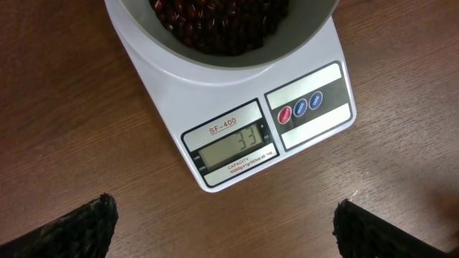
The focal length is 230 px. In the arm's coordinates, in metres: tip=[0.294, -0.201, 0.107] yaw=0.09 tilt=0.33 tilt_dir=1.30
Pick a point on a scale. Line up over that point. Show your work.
Scale: at (246, 117)
Spot straight below the gripper: (214, 153)
Error right in the image ≈ 0.026 m
Error up in the image ≈ 0.030 m
Image right, in the arm's axes = (cos(yaw), sin(yaw)) = (cos(0.09), sin(0.09)) = (0.996, 0.090)
Image up, in the arm's axes = (-sin(yaw), cos(yaw)) = (-0.090, 0.996)
Move = error right · image right + error up · image up = 0.026 · (0.996, 0.090) + 0.030 · (-0.090, 0.996) = (0.023, 0.032) m
Target = tip + move = (0.294, -0.201) + (0.023, 0.032) = (0.317, -0.169) m
Length of the move = √(0.023² + 0.032²) = 0.039 m
Lined up before moving (within 0.02 m)? 0.039 ≥ 0.02, so no
